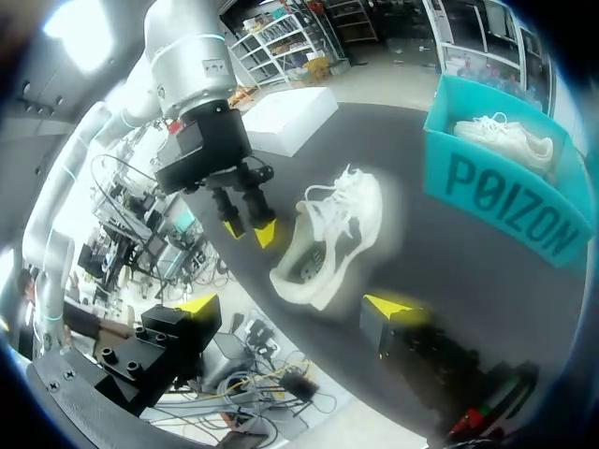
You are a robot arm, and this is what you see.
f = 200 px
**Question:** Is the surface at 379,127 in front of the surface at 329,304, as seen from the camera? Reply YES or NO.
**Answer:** NO

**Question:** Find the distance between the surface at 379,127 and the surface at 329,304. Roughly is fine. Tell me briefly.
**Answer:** 19 in or so.

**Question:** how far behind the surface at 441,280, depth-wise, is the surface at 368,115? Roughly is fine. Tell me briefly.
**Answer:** Something like 11 in.

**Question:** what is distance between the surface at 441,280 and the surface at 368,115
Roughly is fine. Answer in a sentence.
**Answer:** I'd say 21 in.

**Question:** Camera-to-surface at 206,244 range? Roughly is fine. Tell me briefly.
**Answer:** 74 in.

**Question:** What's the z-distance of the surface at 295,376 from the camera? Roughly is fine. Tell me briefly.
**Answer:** 32 in or so.

